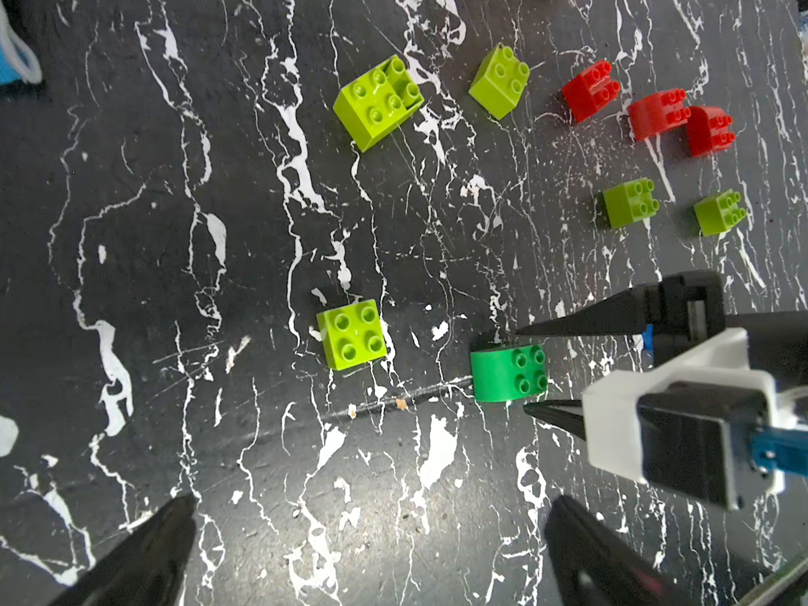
Advance the TCP 0.5 m along its approach direction: would it remain short of the lime green brick at (499, 83)? True or false?
false

What planar nudge makes the fingers point straight at the lime green brick at (499, 83)? Use meters. Use signs: + is right and up.
(0.090, 0.107)

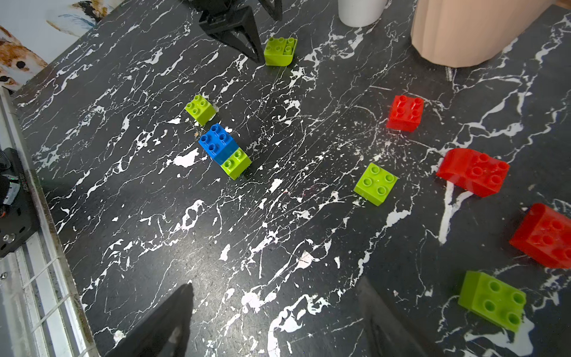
Advance the TCP 0.26 m along its approach direction: would it remain short of the blue brick at (217, 142)? True or false?
false

What planar nudge makes the fingers point straight at the square lime brick at (494, 300)? Use meters. Count right and up as positive.
(0.182, -0.071)

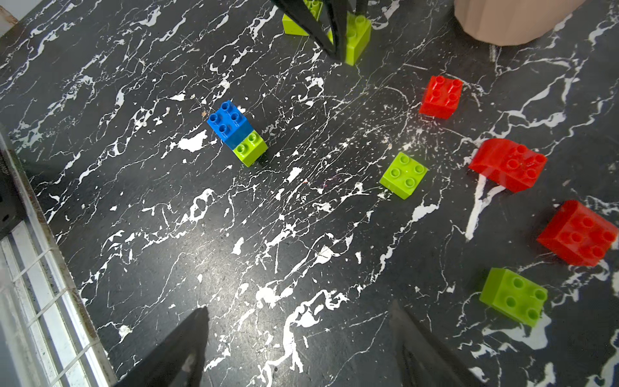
Advance the TCP 0.34 m along its approach direction: would it remain short of the blue brick at (229, 123)? True or false?
false

What planar nudge makes the fingers point straight at the blue brick at (229, 123)? Use meters. Positive means right and up.
(-0.073, 0.052)

